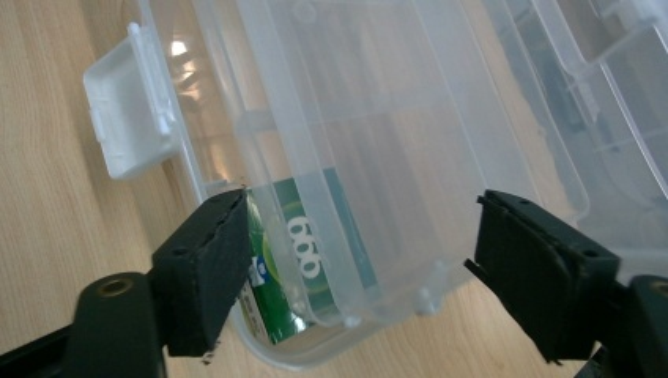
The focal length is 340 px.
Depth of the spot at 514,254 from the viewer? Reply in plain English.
The spot at 514,254 lies at roughly 3.3 inches from the camera.
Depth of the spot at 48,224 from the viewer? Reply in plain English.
The spot at 48,224 lies at roughly 8.4 inches from the camera.
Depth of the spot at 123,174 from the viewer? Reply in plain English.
The spot at 123,174 lies at roughly 7.3 inches from the camera.
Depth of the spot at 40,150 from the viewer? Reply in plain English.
The spot at 40,150 lies at roughly 8.7 inches from the camera.
